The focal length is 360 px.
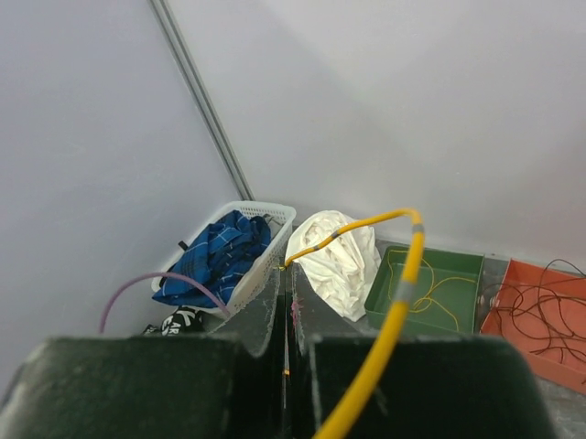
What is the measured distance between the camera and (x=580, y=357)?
0.57 meters

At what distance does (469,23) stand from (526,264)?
0.44m

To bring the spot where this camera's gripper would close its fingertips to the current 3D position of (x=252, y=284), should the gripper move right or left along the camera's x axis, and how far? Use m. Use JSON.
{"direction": "left", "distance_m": 0.084}

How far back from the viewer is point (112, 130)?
762mm

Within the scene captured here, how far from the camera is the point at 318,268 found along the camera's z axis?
79.9cm

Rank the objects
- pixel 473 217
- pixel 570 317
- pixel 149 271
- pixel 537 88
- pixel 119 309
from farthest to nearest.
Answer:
1. pixel 149 271
2. pixel 119 309
3. pixel 473 217
4. pixel 570 317
5. pixel 537 88

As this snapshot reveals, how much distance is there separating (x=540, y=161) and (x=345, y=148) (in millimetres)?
371

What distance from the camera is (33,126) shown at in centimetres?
64.2

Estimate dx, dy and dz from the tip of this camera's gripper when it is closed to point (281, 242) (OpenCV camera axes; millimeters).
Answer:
(-22, 35, 742)

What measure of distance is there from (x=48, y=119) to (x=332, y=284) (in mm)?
645

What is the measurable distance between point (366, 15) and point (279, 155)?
16.29 inches

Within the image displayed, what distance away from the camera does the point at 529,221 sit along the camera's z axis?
69.6 centimetres

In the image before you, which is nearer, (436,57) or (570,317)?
(436,57)

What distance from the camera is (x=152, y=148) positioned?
33.30 inches

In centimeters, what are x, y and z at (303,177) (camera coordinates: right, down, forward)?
(3.3, -11.2, 94.7)

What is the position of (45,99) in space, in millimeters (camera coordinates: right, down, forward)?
(-452, -223, 651)

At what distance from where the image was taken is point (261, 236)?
890mm

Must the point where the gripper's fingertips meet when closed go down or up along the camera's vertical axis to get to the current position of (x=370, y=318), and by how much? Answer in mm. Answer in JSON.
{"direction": "down", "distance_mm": 174}

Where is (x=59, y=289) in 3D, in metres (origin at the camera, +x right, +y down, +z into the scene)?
(-0.472, 0.141, 0.720)

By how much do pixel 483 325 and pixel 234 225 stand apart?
0.56 metres

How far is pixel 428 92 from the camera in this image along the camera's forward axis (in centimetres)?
63.2

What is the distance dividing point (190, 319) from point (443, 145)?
0.66 meters

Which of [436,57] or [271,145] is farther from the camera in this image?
[271,145]

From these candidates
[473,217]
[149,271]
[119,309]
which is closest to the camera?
[473,217]

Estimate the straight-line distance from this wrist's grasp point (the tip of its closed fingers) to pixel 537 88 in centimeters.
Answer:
59.1

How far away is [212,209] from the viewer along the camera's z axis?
40.75 inches

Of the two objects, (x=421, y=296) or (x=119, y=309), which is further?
(x=119, y=309)
